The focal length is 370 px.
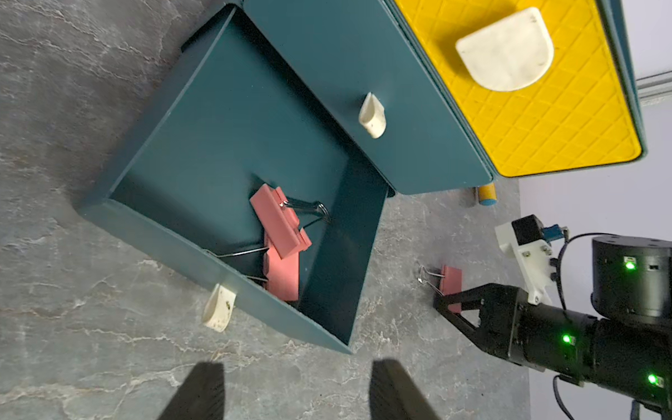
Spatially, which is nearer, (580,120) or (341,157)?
(580,120)

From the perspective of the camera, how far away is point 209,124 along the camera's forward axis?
26.1 centimetres

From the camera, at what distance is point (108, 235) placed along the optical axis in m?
0.207

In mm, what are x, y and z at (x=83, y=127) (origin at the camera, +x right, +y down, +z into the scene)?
(-147, -45, 199)

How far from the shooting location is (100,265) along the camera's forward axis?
203 mm

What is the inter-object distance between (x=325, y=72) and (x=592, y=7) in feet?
0.412

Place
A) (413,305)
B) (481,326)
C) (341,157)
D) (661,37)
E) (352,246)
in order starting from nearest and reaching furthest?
1. (352,246)
2. (341,157)
3. (481,326)
4. (413,305)
5. (661,37)

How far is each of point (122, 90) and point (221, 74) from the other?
0.076 m

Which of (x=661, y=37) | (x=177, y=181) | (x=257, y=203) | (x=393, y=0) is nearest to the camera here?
(x=393, y=0)

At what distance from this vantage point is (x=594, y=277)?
0.358 m

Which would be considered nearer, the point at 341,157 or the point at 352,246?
the point at 352,246

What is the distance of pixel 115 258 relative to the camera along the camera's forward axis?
8.25 inches

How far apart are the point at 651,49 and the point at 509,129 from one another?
72.3 centimetres

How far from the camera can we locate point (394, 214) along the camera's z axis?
0.444 m

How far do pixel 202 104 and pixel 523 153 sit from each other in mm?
211

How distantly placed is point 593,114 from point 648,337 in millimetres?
225

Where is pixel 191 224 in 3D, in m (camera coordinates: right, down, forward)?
(-0.098, 0.009, 0.245)

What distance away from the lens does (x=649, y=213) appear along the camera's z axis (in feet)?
2.434

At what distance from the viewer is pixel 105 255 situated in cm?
20.6

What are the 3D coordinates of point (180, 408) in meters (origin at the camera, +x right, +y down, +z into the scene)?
(-0.033, 0.038, 0.079)

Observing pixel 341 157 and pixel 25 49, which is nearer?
pixel 25 49

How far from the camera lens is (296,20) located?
195mm

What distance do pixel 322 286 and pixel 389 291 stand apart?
0.437 ft
